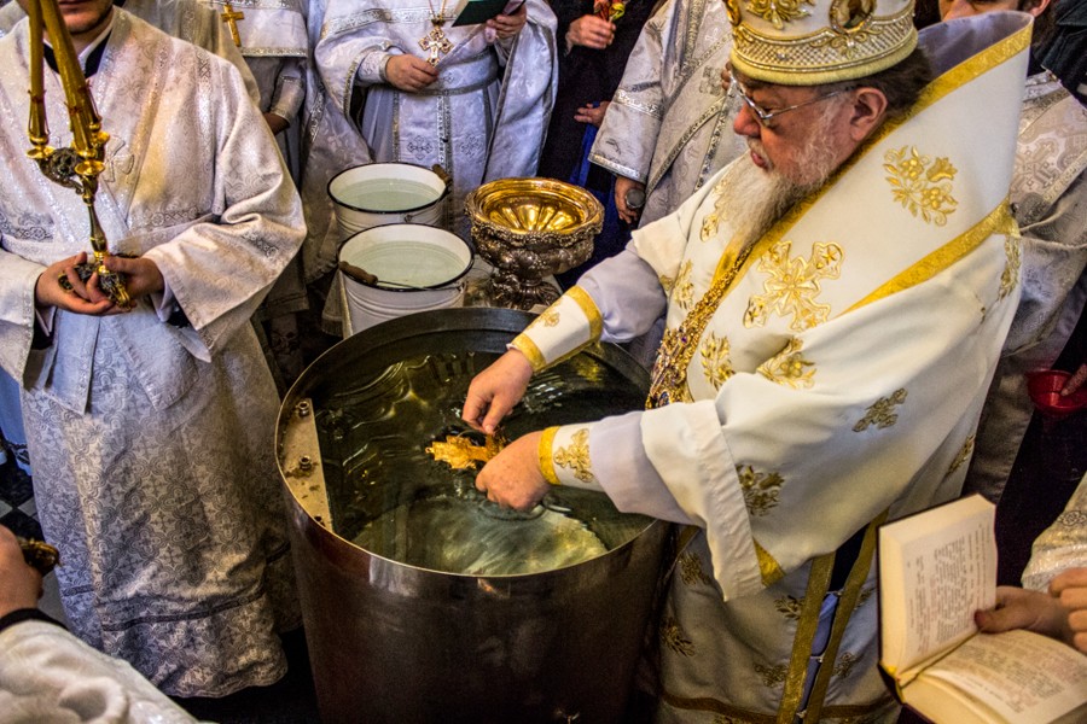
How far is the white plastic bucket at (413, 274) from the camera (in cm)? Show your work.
Endpoints: (338, 264), (472, 264)
True size ≈ 33.2 cm
Apparent size = 472 - 338 = 134 px
Focal length ≈ 900 px
Depth = focal length · true size / apparent size = 900 · 33.2 / 134 = 223.0 cm
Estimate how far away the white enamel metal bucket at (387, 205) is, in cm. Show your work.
Endpoints: (331, 205), (449, 188)
True size ≈ 34.5 cm
Apparent size = √((449 - 331)² + (205 - 188)²) = 119 px
Depth = focal length · true size / apparent size = 900 · 34.5 / 119 = 260.9 cm
